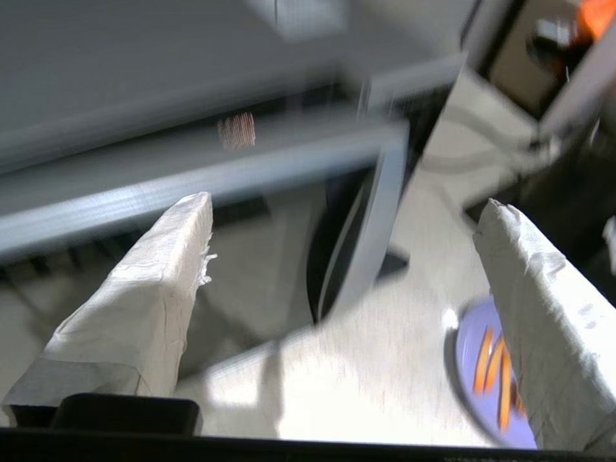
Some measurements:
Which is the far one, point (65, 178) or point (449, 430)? point (449, 430)
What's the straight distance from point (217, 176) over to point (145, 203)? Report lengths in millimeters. about 38 millimetres
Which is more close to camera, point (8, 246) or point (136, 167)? point (8, 246)
